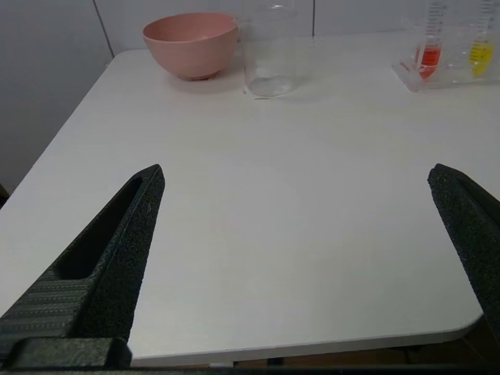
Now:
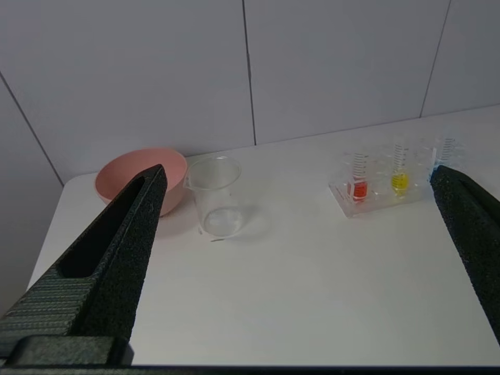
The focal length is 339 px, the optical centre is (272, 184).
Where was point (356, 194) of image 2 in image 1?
[425, 61]
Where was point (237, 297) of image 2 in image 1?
[277, 141]
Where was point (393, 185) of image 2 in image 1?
[472, 58]
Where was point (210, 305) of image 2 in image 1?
[246, 145]
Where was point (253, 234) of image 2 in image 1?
[301, 96]
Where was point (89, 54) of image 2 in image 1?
out of view
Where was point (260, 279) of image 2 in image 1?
[304, 130]
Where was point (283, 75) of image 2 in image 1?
out of view
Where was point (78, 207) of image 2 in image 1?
[126, 69]
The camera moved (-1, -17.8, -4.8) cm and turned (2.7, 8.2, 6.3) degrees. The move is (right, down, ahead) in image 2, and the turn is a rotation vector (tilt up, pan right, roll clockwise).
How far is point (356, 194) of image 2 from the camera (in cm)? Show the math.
In image 1: (425, 61)
Lens distortion: small
Without the rotation = (425, 61) rotated by (-2.7, -8.2, -6.3) degrees = (356, 72)
Parallax in y = 72 - 194 = -122 px
Pixels from centre = 72 - 184 = -112 px
Depth = (focal length * move down - pixels from centre * move ahead) / parallax = (339 * (-17.8) - (-112) * (-4.8)) / (-122) = (-6034.2 - 537.6) / (-122) = -6571.8 / (-122) = 53.9 cm
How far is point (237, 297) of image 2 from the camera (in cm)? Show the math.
In image 1: (277, 141)
Lens distortion: small
Without the rotation = (277, 141) rotated by (-2.7, -8.2, -6.3) degrees = (225, 159)
Parallax in y = 159 - 297 = -138 px
Pixels from centre = 159 - 184 = -25 px
Depth = (focal length * move down - pixels from centre * move ahead) / parallax = (339 * (-17.8) - (-25) * (-4.8)) / (-138) = (-6034.2 - 120) / (-138) = -6154.2 / (-138) = 44.6 cm
